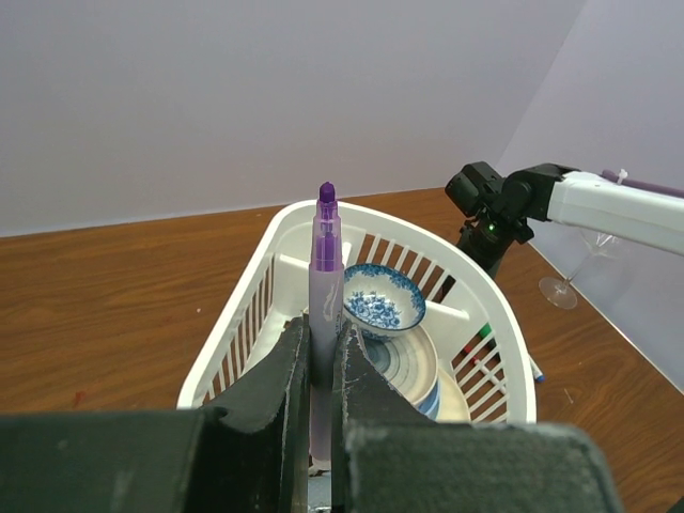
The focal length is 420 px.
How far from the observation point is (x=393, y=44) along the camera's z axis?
68.6 centimetres

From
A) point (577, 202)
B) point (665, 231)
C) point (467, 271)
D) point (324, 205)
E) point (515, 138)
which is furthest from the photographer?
point (515, 138)

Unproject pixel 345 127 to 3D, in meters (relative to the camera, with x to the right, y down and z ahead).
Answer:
(-0.006, -0.241, 0.760)

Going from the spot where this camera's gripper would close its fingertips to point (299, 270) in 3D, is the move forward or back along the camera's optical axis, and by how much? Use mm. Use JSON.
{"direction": "forward", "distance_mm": 413}

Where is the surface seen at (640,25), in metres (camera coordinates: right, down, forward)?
(0.518, -0.417, 0.732)

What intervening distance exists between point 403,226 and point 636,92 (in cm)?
54.8

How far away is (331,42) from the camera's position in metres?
0.64

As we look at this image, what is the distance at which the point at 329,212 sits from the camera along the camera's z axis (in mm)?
120

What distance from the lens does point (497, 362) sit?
0.66 meters

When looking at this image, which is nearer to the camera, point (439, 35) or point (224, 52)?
point (224, 52)

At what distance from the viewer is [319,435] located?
0.459 feet

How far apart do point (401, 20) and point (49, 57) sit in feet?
1.62

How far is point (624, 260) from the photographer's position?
82.0 cm

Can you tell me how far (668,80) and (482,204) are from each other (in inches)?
17.72

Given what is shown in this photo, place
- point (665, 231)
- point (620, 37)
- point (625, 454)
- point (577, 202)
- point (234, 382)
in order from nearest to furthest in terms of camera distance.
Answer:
point (625, 454) < point (234, 382) < point (665, 231) < point (577, 202) < point (620, 37)

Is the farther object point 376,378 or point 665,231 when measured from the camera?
point 665,231

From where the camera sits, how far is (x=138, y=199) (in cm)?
66.9

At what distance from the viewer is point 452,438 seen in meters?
0.03

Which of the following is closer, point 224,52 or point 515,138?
point 224,52

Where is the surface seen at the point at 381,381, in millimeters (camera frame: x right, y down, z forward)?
(7, 28, 95)

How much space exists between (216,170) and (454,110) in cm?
49.3

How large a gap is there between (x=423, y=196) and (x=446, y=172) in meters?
0.09

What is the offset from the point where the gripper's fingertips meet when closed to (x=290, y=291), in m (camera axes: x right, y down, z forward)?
(-0.074, 0.019, 0.435)

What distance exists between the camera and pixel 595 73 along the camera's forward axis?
81.0cm

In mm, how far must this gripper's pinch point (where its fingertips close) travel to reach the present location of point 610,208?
434

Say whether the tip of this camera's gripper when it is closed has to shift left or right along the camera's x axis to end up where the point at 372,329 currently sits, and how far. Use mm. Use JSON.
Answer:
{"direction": "right", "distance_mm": 36}

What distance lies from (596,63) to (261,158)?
2.217 feet
